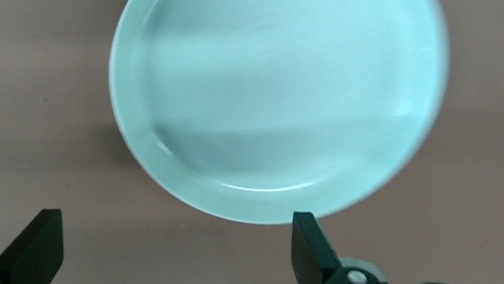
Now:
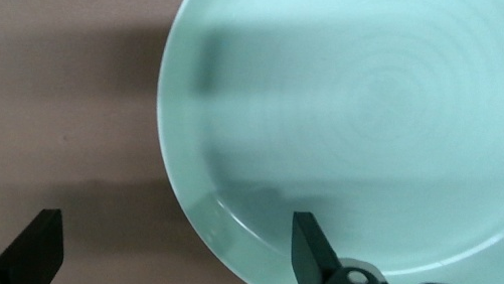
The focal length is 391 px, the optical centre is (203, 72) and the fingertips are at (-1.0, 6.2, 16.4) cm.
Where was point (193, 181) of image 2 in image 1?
[133, 115]
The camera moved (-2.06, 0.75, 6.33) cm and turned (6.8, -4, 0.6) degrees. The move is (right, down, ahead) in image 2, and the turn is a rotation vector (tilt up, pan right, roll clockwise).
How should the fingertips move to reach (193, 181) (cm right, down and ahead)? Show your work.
Match in image 1: (133, 115)
Lens distortion: small
Without the rotation = (133, 115) rotated by (-6.8, 4, -0.6) degrees = (160, 163)
Disparity in x = 160 - 193 = -33 px
Pixels from centre = 160 - 203 = -43 px
Depth = (focal length × move right - pixels from centre × move ahead) / disparity = (391 × (-2.06) - (-43) × 6.33) / (-33) = (-805.46 - (-272.19)) / (-33) = -533.27 / (-33) = 16.2 cm
Right of the camera = (x - centre x) × depth / focal length = (193 - 203) × 16.2 / 391 = -0.4 cm
Down from the camera = (y - centre y) × depth / focal length = (181 - 72) × 16.2 / 391 = 4.5 cm
From the fingertips = (right, down, depth) - fingertips = (-0.4, 4.5, 16.2) - (-1.0, 6.2, 16.4) = (0.6, -1.7, -0.2) cm
Is that point where the fingertips would close? maybe
